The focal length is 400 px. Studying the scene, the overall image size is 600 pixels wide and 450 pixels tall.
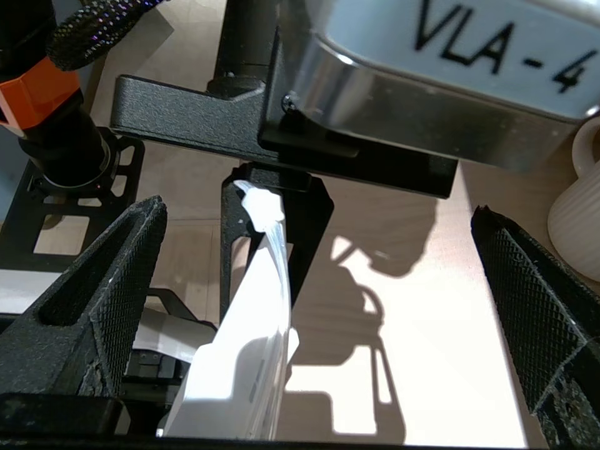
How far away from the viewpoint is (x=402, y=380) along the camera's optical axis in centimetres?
30.3

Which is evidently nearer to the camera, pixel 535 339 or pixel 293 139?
pixel 535 339

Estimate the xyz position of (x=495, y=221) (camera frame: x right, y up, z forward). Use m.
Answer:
(0.057, 0.001, 0.118)

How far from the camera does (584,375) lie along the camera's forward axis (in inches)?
3.00

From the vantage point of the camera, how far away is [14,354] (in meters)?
0.066

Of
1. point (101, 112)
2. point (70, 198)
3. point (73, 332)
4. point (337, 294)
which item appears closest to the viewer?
point (73, 332)

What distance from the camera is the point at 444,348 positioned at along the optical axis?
0.314 metres

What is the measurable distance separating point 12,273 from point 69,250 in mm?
69

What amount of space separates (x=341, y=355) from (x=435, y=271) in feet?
0.355

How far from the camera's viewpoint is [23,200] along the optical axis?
53.7 centimetres

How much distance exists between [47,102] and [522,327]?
47.3 centimetres

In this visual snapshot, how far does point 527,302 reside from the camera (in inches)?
3.88

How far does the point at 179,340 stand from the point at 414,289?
2.181 feet

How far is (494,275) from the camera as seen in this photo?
116mm

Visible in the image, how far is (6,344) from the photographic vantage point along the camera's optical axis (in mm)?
68

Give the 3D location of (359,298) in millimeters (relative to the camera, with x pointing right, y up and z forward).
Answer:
(49, -60, 334)

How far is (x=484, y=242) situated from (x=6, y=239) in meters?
0.585

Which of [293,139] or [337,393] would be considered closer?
[293,139]

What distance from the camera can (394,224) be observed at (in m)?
0.367

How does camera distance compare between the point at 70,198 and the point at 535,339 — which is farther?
the point at 70,198

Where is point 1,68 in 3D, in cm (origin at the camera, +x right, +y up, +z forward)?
(-26.7, 14.0, 34.6)

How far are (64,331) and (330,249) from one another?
0.956 ft

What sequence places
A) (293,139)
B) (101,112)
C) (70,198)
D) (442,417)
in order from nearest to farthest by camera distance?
(293,139) → (442,417) → (70,198) → (101,112)
